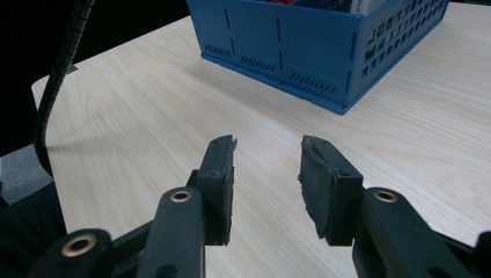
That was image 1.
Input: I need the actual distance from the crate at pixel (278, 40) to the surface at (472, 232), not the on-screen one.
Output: 22.5 centimeters
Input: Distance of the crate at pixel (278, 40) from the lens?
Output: 26.7 centimeters
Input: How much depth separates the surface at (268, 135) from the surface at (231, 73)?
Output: 9.9 centimeters
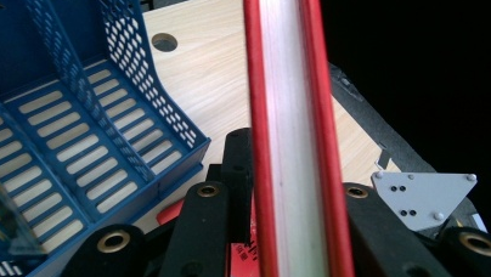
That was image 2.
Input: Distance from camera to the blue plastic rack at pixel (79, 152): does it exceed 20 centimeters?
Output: Yep
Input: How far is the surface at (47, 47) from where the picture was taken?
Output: 34.7 centimeters
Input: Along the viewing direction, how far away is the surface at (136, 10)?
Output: 29.4 centimeters
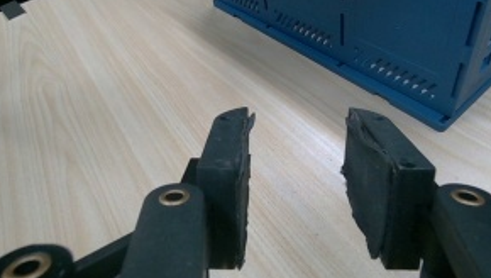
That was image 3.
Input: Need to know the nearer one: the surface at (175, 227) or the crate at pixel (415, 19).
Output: The surface at (175, 227)
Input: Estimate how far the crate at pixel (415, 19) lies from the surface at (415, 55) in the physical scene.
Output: 2.3 centimeters
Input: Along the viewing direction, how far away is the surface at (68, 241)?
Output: 21.6 centimeters
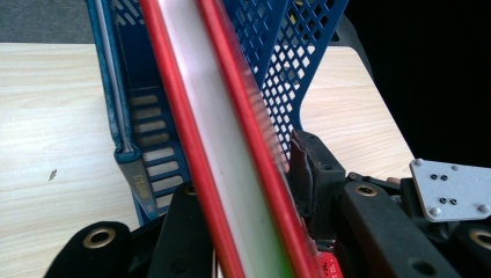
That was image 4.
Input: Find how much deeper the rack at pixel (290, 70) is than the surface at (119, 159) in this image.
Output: 29.6 centimeters
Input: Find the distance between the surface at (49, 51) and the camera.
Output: 39.2 centimeters
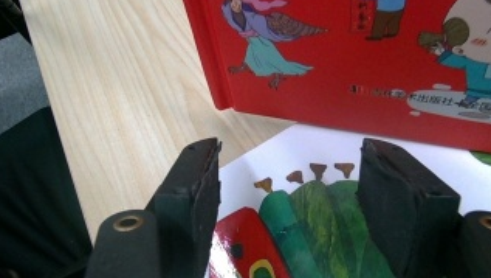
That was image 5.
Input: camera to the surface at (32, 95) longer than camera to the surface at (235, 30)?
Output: Yep
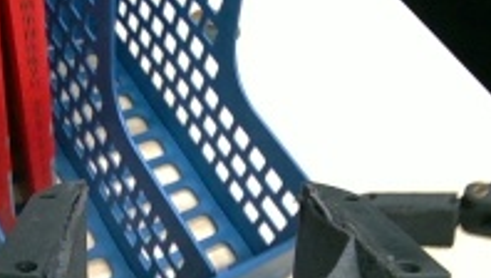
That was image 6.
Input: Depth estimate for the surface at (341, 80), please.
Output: 52.7 centimeters
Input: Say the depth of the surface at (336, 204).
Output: 10.1 centimeters
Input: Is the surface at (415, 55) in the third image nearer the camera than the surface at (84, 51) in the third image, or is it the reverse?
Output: The surface at (415, 55) in the third image
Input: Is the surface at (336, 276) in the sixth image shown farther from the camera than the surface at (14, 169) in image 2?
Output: Nope
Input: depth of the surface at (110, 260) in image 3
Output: 6.8 centimeters
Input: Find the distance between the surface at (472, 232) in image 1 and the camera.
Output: 15.9 centimeters
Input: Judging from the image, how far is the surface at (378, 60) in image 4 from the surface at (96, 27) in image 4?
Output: 158.2 centimeters
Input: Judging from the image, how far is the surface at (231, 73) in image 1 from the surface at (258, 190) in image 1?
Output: 19.8 centimeters
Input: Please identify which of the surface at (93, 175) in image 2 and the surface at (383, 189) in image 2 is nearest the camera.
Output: The surface at (383, 189) in image 2
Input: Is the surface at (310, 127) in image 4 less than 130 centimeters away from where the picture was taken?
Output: Yep
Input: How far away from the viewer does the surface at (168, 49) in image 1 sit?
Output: 45.0 centimeters
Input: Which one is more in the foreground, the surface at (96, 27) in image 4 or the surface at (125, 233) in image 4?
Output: The surface at (125, 233) in image 4
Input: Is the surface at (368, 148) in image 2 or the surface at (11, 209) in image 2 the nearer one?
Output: The surface at (11, 209) in image 2
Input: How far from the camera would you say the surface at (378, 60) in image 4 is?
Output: 139.6 centimeters
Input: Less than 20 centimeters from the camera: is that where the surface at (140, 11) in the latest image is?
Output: Nope
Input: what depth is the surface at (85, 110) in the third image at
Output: 29.1 centimeters
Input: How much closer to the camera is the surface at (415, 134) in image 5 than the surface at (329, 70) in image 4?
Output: 50.0 centimeters
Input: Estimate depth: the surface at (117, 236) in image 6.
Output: 32.7 centimeters
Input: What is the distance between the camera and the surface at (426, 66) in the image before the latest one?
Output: 10.0 centimeters
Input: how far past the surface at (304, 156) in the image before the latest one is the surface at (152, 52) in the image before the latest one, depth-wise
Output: 6.2 centimeters
